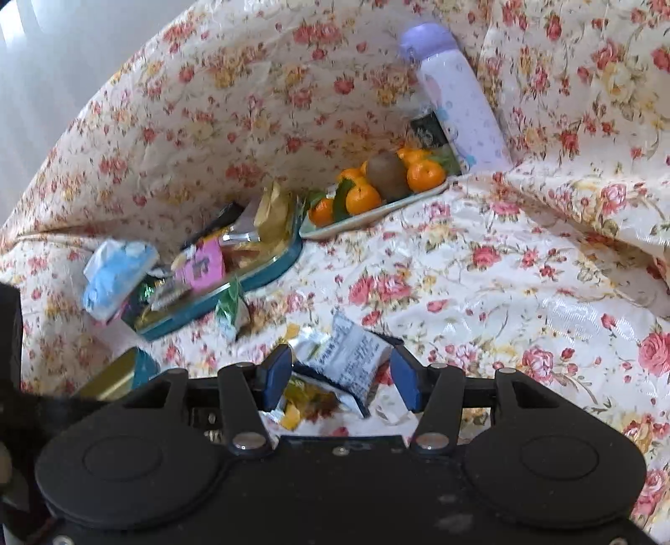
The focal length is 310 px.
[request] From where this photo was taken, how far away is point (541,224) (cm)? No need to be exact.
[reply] Its depth is about 22 cm.
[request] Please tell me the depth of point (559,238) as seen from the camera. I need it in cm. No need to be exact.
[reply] 19 cm.
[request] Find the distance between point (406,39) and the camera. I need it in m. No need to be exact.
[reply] About 0.27 m.
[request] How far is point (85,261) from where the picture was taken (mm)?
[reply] It's roughly 461 mm from the lens.
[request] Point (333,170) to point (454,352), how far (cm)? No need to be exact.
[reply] Around 36 cm.
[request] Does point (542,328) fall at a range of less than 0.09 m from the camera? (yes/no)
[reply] no
